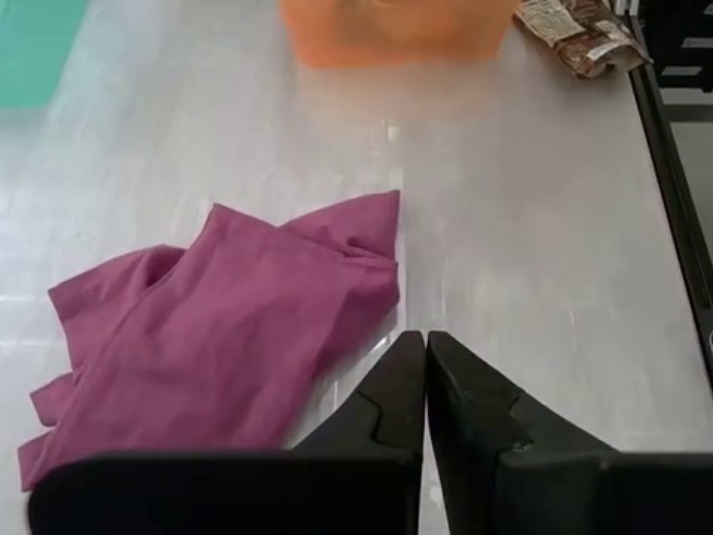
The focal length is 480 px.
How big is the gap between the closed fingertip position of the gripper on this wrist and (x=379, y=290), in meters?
0.164

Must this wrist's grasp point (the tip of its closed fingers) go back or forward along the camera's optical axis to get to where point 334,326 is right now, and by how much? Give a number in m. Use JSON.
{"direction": "forward", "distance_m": 0.153}

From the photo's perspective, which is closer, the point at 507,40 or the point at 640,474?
the point at 640,474

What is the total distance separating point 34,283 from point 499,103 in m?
0.358

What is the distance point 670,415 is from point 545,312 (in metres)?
0.092

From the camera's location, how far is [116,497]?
0.035 metres

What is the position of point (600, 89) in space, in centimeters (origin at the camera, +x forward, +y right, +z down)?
(37.8, 19.9, -14.4)

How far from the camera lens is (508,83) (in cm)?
38.4

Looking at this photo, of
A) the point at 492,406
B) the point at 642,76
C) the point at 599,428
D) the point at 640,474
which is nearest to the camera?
the point at 640,474

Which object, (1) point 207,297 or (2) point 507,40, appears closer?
(1) point 207,297

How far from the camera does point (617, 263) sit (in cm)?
31.5

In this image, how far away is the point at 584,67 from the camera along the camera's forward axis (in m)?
0.362

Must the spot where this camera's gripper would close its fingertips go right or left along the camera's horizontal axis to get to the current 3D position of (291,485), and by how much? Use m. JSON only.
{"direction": "left", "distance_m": 0.021}

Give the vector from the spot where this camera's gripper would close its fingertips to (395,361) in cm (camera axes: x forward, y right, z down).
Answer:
(-2.3, -0.9, -0.3)

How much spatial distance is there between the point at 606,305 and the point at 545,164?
115 millimetres

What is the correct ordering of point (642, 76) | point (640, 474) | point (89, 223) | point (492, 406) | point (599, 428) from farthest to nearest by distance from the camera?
point (642, 76), point (89, 223), point (599, 428), point (492, 406), point (640, 474)

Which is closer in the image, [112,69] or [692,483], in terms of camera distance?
[692,483]

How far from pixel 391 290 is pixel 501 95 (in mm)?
207

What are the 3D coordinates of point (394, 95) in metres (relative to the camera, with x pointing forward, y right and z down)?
(0.383, 0.031, -0.137)

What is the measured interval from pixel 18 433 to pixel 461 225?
30.0 cm

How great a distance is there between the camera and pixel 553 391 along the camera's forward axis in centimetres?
28.2

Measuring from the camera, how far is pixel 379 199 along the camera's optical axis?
12.68 inches

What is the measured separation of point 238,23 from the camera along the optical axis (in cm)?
42.3

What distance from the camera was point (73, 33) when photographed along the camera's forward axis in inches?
16.59

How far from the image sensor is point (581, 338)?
29.5 cm

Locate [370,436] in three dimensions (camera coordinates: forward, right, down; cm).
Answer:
(6.0, 0.2, 2.1)

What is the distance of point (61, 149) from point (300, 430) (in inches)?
11.01
